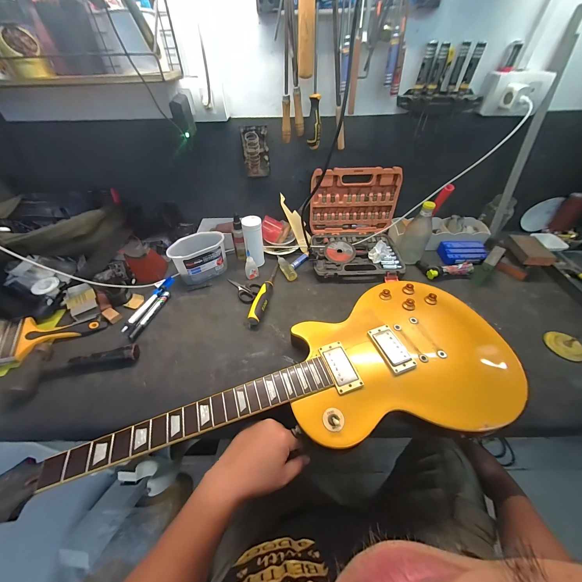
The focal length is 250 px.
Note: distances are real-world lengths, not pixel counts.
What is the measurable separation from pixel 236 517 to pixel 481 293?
756 mm

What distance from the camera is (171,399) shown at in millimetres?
464

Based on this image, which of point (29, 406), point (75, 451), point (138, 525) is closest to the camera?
point (75, 451)

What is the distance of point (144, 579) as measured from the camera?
29.0 cm

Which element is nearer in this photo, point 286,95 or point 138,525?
point 286,95

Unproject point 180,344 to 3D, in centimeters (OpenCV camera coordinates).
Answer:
(-24.2, 11.8, 54.4)

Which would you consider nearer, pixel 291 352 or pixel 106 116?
pixel 291 352

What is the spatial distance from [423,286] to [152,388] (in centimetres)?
60.9

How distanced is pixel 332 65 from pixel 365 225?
0.40 metres

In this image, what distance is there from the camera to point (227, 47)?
520 mm

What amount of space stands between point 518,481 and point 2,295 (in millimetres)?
1850

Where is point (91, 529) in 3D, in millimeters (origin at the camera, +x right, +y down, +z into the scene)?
(-602, 720, 749)

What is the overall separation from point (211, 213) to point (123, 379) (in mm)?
508

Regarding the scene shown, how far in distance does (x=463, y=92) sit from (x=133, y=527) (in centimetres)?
151.1

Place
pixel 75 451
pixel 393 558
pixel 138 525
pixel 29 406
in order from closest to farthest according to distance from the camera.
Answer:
pixel 393 558 < pixel 75 451 < pixel 29 406 < pixel 138 525

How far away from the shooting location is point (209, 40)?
0.51 m

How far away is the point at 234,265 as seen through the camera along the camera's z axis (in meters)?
0.73

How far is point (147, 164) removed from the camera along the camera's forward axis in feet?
2.22

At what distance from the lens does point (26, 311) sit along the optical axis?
0.59m

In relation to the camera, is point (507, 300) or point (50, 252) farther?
point (507, 300)

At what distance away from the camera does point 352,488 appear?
0.92m

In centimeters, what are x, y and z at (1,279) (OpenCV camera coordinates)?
(-66.1, -2.5, 56.7)

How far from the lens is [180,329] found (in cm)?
57.4
